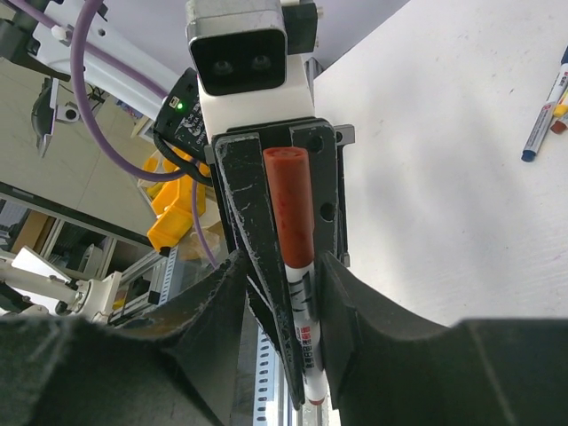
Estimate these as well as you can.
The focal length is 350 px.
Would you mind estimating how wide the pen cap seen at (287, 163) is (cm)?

I'd say 1.1 cm.

